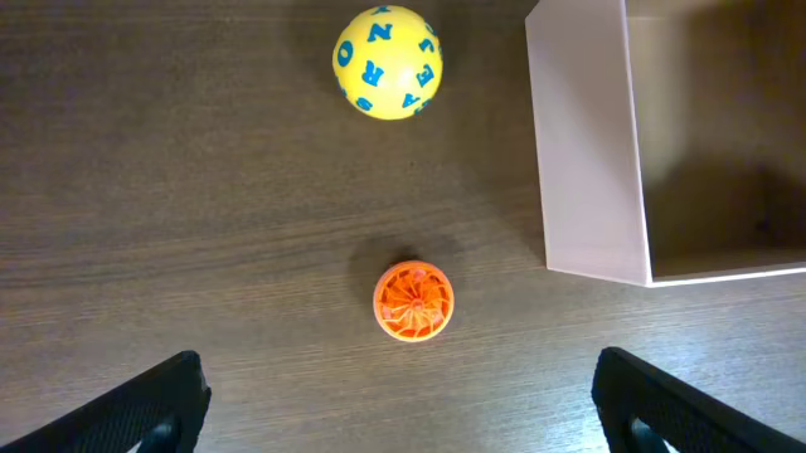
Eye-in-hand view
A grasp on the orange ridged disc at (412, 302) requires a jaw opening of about 0.051 m.
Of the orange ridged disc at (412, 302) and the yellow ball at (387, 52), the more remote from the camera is the orange ridged disc.
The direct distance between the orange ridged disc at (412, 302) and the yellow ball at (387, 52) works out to 0.148 m.
